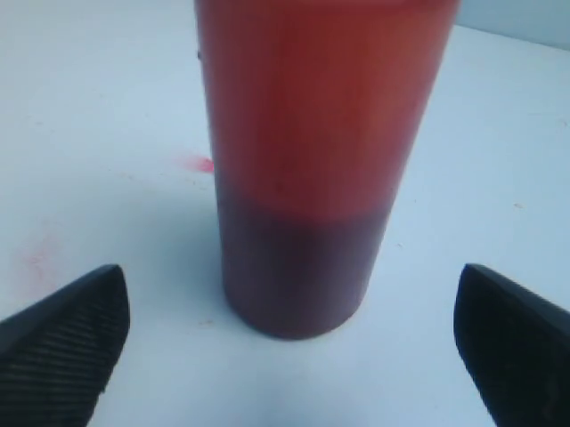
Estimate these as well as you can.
- the depth at the red sauce at (303, 277) (metres)?
- Roughly 0.168 m.
- Verify: the spot at (402, 297) has smaller depth from the camera than the translucent cylindrical plastic squeeze bottle at (313, 159).
- No.
- Which one's nearer, the spot at (518, 136) or the spot at (220, 29)?
- The spot at (220, 29).
